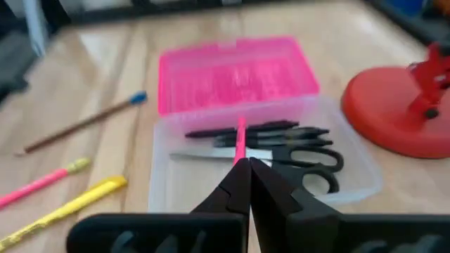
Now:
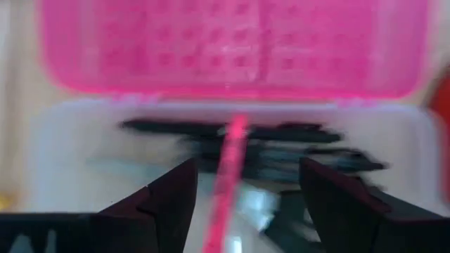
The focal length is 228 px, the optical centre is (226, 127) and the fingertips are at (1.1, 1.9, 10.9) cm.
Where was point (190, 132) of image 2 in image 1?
[219, 133]
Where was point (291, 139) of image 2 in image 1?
[272, 129]
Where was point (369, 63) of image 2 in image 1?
[291, 81]
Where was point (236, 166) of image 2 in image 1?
[244, 147]
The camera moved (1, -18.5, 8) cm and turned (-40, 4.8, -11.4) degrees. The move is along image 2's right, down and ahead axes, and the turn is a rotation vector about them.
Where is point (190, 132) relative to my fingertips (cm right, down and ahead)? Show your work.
Same point in image 1: (219, 133)
Lens distortion: small
Without the rotation = (219, 133) rotated by (40, -4.8, 11.4) degrees = (213, -58)
Shift in y = -58 − 132 = -190 px
Pixels from centre = -58 − 127 = -185 px
Depth = (focal length × move down − pixels from centre × move ahead) ÷ shift = (228 × (-18.5) − (-185) × 8) ÷ (-190) = (-4218 − (-1480)) ÷ (-190) = -2738 ÷ (-190) = 14.4 cm
Right of the camera = (x − centre x) × depth ÷ focal length = (190 − 226) × 14.4 ÷ 228 = -2.3 cm
Down from the camera = (y − centre y) × depth ÷ focal length = (132 − 127) × 14.4 ÷ 228 = 0.3 cm
From the fingertips = (right, down, depth) − fingertips = (-2.3, 0.3, 14.4) − (1.1, 1.9, 10.9) = (-3.4, -1.6, 3.5) cm
Between the fingers? no
